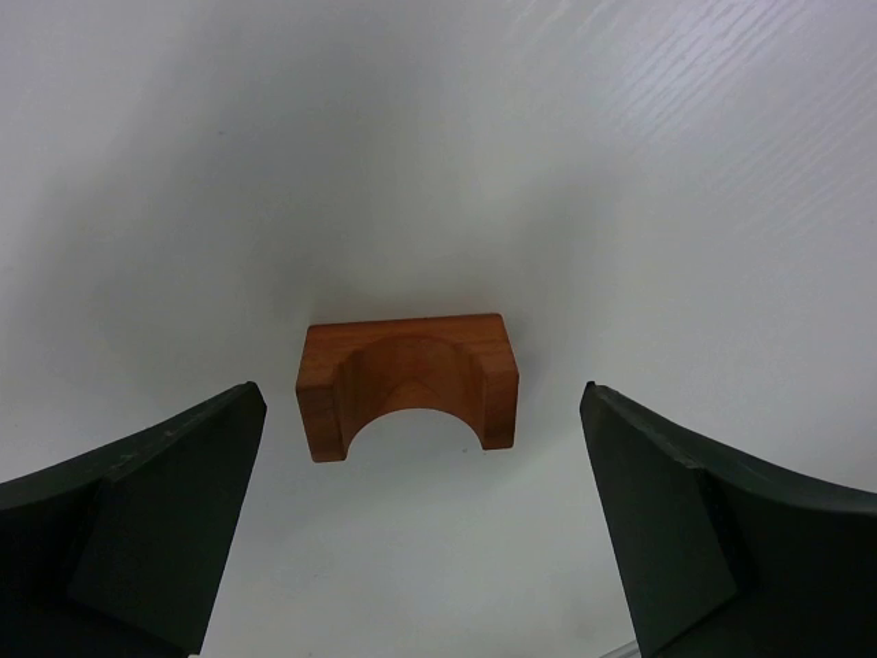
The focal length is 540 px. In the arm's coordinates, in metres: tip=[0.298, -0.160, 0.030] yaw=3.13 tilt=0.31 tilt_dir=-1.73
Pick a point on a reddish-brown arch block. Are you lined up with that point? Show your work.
Reddish-brown arch block: pixel (363, 370)
Where the gripper would land: (418, 361)
Gap right in the picture ≈ -0.016 m
Gap up in the picture ≈ 0.001 m
Picture right, in the arm's axes = (cos(yaw), sin(yaw)) = (cos(3.13), sin(3.13)) = (-1.000, 0.012)
Picture up, in the arm's axes = (-sin(yaw), cos(yaw)) = (-0.012, -1.000)
Move = gap right * picture right + gap up * picture up = -0.016 * (-1.000, 0.012) + 0.001 * (-0.012, -1.000) = (0.016, -0.001) m
Target = tip + move = (0.298, -0.160) + (0.016, -0.001) = (0.314, -0.161) m
Length of the move = sqrt(0.016^2 + (-0.001)^2) = 0.016 m
Lined up (within 0.02 m)? 0.016 < 0.02, so yes
